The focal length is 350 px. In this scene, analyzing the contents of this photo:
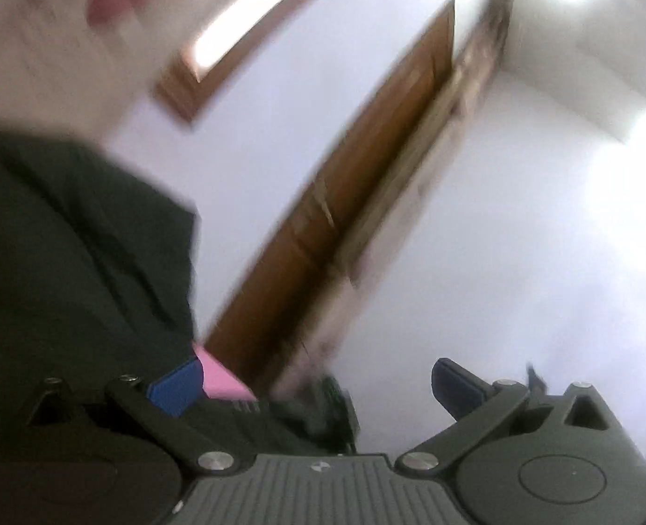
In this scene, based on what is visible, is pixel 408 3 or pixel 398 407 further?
pixel 398 407

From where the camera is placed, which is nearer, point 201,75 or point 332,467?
point 332,467

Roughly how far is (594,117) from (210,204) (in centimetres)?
241.9

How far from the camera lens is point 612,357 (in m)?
1.44

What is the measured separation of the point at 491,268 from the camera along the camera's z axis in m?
1.69

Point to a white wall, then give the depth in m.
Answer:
(534,269), 1.637 m

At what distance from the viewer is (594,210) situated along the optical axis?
5.283 feet

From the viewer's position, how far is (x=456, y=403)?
0.11 metres

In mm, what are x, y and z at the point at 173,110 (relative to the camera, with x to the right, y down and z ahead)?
(-232, -241, 475)

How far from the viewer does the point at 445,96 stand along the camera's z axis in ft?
4.87

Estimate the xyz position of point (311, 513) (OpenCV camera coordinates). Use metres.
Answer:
(-0.002, 0.040, 0.046)

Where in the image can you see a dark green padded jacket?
(58, 255)

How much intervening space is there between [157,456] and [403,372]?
1.74 metres

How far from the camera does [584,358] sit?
1.49 metres

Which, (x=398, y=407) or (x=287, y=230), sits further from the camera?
(x=398, y=407)

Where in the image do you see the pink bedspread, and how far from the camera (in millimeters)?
(219, 379), 567 millimeters

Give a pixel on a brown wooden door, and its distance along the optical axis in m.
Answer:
(352, 190), 1.291 m

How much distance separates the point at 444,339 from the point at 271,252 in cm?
107.9

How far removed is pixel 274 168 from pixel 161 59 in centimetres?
45.0

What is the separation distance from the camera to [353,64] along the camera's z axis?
837 mm

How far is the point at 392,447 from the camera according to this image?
1.59 m
